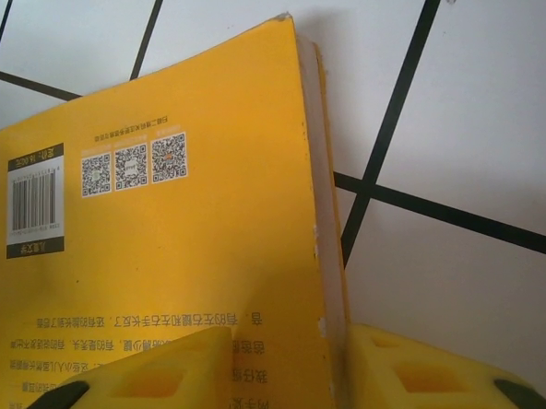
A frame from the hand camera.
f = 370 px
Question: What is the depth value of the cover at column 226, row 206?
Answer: Roughly 10.0 cm

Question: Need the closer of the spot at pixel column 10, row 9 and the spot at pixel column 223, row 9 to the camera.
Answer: The spot at pixel column 223, row 9

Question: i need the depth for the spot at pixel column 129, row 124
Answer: Roughly 11.9 cm

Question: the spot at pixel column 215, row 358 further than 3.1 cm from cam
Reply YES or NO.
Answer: YES

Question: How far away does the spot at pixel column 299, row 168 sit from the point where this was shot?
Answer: Roughly 9.1 cm

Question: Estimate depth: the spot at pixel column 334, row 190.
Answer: Roughly 10.2 cm

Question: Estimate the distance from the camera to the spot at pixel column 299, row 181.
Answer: Roughly 9.0 cm

